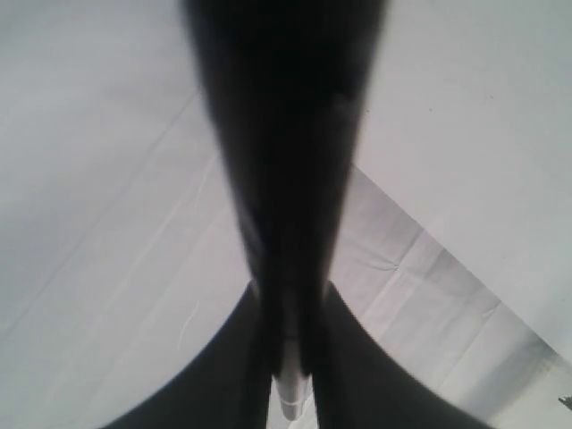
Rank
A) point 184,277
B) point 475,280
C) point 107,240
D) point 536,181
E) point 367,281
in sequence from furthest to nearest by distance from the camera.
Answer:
point 475,280 > point 367,281 > point 184,277 > point 107,240 > point 536,181

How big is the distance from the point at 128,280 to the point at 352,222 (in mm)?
281

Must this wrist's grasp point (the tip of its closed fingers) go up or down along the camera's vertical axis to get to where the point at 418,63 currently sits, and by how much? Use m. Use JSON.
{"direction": "up", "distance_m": 0.076}

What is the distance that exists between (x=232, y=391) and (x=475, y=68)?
4.26 inches

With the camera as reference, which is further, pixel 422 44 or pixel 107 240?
pixel 107 240

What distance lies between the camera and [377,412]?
62 mm

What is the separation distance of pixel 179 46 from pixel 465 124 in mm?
310

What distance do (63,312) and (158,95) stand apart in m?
0.231

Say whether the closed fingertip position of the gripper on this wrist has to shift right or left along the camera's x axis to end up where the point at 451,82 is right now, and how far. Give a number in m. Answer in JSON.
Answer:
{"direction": "right", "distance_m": 0.053}

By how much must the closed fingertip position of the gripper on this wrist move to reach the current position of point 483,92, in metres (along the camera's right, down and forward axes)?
(0.059, -0.063, 0.016)

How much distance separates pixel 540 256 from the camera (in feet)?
0.857

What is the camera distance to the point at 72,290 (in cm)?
43.1

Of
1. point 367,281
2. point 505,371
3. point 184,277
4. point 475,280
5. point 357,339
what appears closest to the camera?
point 357,339

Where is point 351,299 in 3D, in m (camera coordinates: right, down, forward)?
(0.093, 0.148, 0.618)

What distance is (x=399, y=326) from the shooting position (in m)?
0.684

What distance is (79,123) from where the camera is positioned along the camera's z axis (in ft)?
1.270

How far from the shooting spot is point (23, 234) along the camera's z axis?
0.395 m

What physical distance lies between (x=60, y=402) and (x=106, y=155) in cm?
26.9

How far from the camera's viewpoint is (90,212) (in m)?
0.416

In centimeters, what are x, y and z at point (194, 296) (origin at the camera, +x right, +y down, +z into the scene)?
(-10.3, 11.5, 49.8)

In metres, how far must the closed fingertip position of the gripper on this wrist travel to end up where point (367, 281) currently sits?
0.523

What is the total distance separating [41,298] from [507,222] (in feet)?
1.320

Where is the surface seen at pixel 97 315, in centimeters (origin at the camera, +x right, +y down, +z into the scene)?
(-19.1, 12.4, 45.2)

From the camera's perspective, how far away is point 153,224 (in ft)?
1.472

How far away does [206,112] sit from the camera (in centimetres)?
43.7

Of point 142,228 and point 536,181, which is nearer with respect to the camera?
point 536,181

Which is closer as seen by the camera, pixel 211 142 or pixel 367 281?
pixel 211 142
